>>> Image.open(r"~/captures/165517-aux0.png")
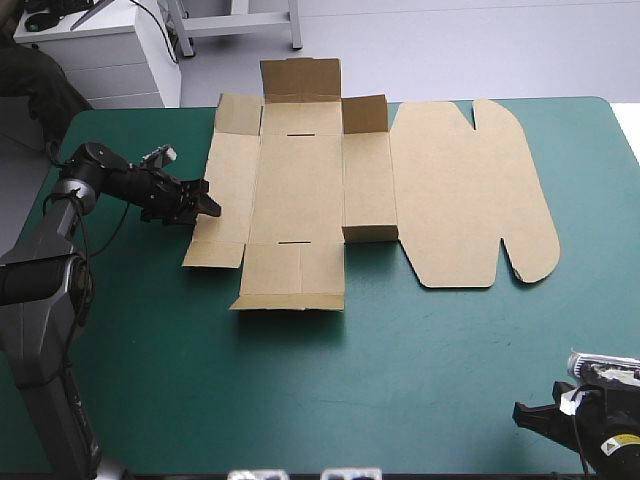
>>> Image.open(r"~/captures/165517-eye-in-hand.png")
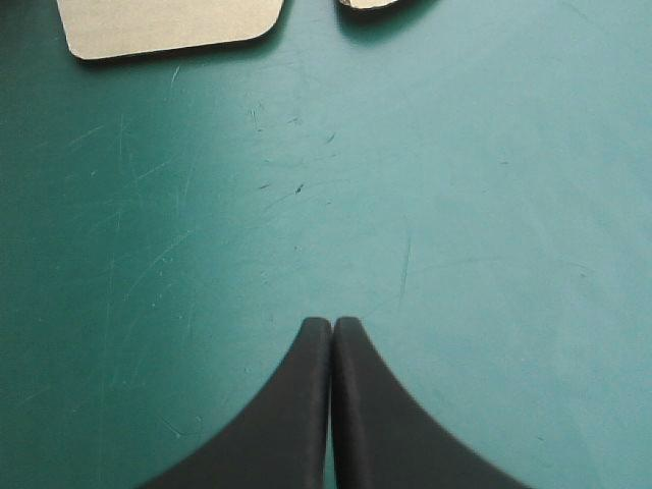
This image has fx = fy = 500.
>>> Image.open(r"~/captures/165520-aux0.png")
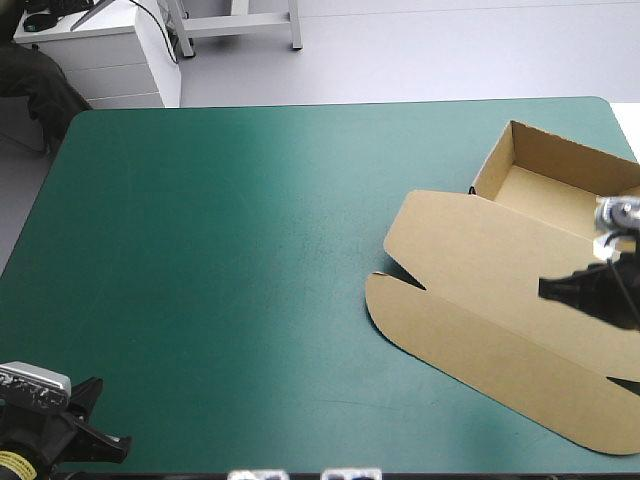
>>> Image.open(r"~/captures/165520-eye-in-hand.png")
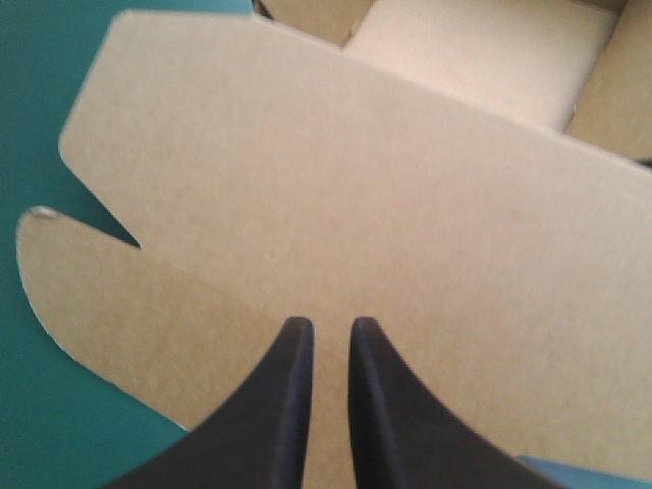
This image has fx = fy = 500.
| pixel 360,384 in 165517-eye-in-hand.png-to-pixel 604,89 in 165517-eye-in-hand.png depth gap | 17.3 cm |
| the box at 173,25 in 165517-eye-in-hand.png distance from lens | 29.5 cm |
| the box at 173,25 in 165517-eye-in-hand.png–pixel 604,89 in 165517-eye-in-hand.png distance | 23.8 cm |
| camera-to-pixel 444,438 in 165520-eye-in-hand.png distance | 7.2 cm |
